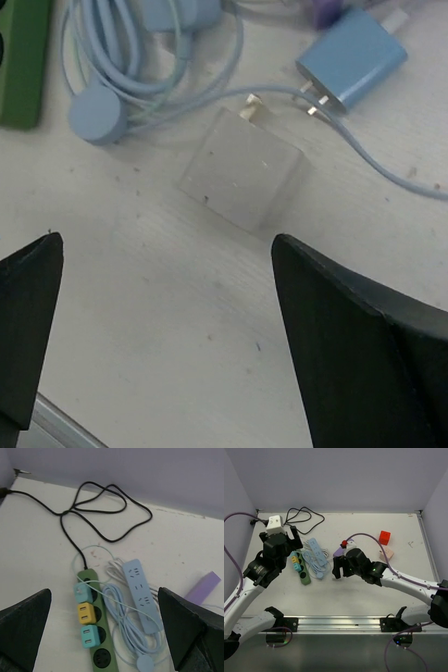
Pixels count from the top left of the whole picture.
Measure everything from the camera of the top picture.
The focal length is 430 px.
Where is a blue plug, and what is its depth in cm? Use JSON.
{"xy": [352, 59], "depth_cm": 22.9}
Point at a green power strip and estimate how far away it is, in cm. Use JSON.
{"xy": [26, 8], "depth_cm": 28.4}
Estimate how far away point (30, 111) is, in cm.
29.9
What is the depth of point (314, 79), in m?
0.240
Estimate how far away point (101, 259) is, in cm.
30.5
